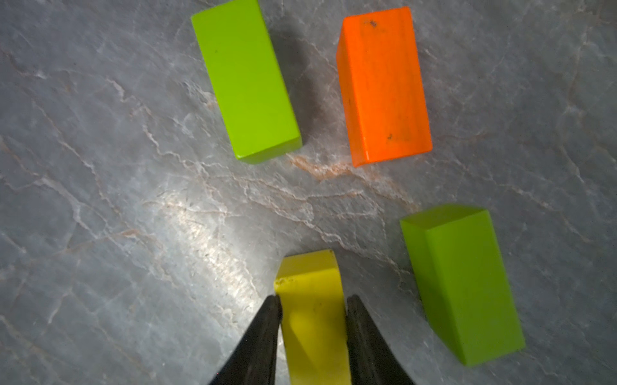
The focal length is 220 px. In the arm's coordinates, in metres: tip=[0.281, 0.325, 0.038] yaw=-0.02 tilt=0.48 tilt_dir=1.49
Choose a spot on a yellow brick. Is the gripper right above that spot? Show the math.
Yellow brick: at (308, 269)
Where the gripper would land: (310, 311)
Offset right in the picture ~ 0.000 m
Offset up in the picture ~ 0.017 m
Picture right, in the arm's axes = (cos(yaw), sin(yaw)) = (cos(-0.02), sin(-0.02)) = (1.000, -0.020)
Picture up, in the arm's axes = (-sin(yaw), cos(yaw)) = (0.020, 1.000)
Move = offset right * picture right + offset up * picture up = 0.000 * (1.000, -0.020) + 0.017 * (0.020, 1.000) = (0.000, 0.017) m
New position = tip + move = (0.281, 0.325) + (0.000, 0.017) = (0.281, 0.342) m
Distance to move = sqrt(0.000**2 + 0.017**2) = 0.017 m
Lined up (within 0.02 m)? 0.017 < 0.02, so yes
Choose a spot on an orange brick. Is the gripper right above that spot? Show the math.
Orange brick: at (382, 87)
Where the gripper would land: (310, 311)
Offset right in the picture ~ 0.030 m
Offset up in the picture ~ 0.091 m
Picture right, in the arm's axes = (cos(yaw), sin(yaw)) = (cos(-0.02), sin(-0.02)) = (1.000, -0.020)
Picture up, in the arm's axes = (-sin(yaw), cos(yaw)) = (0.020, 1.000)
Move = offset right * picture right + offset up * picture up = 0.030 * (1.000, -0.020) + 0.091 * (0.020, 1.000) = (0.032, 0.090) m
New position = tip + move = (0.281, 0.325) + (0.032, 0.090) = (0.313, 0.415) m
Distance to move = sqrt(0.032**2 + 0.090**2) = 0.096 m
Lined up (within 0.02 m)? 0.096 >= 0.02, so no
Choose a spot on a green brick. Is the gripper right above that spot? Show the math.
Green brick: at (246, 83)
Where the gripper would land: (310, 311)
Offset right in the picture ~ -0.028 m
Offset up in the picture ~ 0.091 m
Picture right, in the arm's axes = (cos(yaw), sin(yaw)) = (cos(-0.02), sin(-0.02)) = (1.000, -0.020)
Picture up, in the arm's axes = (-sin(yaw), cos(yaw)) = (0.020, 1.000)
Move = offset right * picture right + offset up * picture up = -0.028 * (1.000, -0.020) + 0.091 * (0.020, 1.000) = (-0.026, 0.092) m
New position = tip + move = (0.281, 0.325) + (-0.026, 0.092) = (0.255, 0.417) m
Distance to move = sqrt((-0.026)**2 + 0.092**2) = 0.096 m
Lined up (within 0.02 m)? 0.096 >= 0.02, so no
